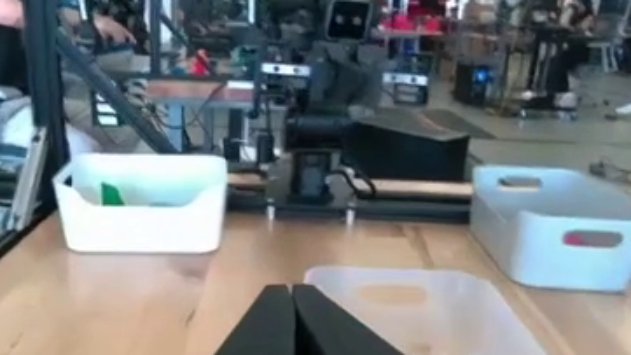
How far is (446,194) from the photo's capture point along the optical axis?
860 millimetres

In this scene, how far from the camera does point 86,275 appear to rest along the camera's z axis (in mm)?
567

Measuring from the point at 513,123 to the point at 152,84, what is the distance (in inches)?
138.04

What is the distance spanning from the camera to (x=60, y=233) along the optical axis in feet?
2.181

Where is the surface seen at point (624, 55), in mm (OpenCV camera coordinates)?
(2511, -990, 5101)

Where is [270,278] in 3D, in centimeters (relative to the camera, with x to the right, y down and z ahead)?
(-4.9, 10.7, 59.5)

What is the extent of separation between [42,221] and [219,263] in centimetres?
26.1

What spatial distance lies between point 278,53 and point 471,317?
1.065 feet

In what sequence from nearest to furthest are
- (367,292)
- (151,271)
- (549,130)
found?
(367,292) → (151,271) → (549,130)

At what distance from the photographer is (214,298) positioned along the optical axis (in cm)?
54.6

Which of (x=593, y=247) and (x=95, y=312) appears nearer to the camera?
(x=95, y=312)

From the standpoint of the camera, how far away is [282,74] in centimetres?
60.5

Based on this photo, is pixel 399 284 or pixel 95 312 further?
pixel 95 312

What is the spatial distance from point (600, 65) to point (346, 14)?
5088 millimetres

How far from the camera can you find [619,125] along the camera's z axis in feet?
16.192

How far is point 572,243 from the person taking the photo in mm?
614

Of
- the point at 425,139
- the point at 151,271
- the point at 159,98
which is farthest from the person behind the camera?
the point at 425,139

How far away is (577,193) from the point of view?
771mm

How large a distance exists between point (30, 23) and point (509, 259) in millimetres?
642

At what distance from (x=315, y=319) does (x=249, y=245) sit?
59.4cm

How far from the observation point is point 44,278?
55.0 centimetres

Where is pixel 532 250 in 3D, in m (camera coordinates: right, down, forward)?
(0.220, 0.077, 0.613)

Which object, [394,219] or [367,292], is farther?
[394,219]
